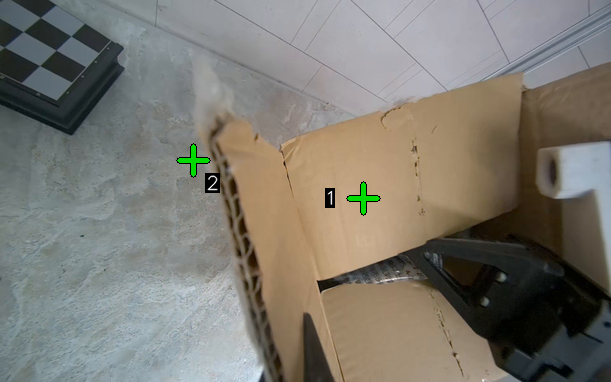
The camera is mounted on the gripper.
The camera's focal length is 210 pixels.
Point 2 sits 34.2 centimetres from the camera.
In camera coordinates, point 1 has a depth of 17.4 centimetres.
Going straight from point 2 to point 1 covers 28.3 centimetres.
